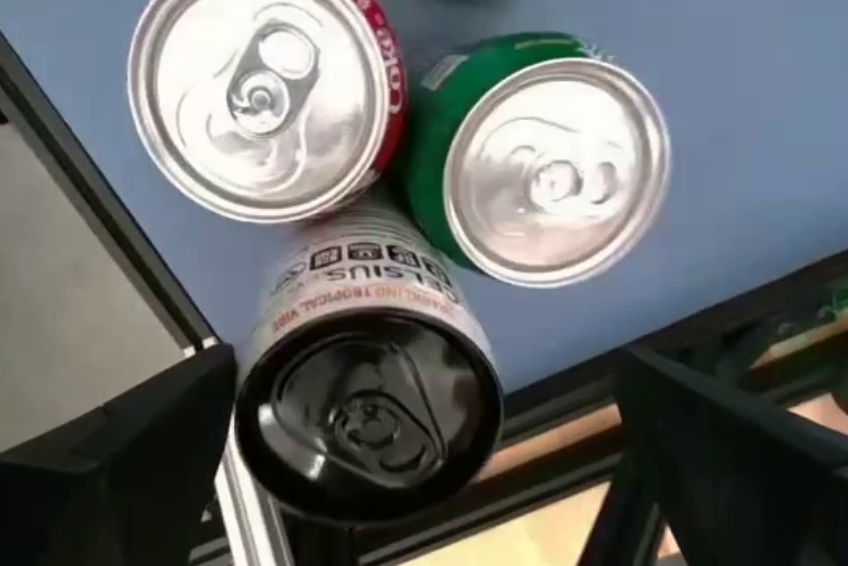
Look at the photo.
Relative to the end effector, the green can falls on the right.
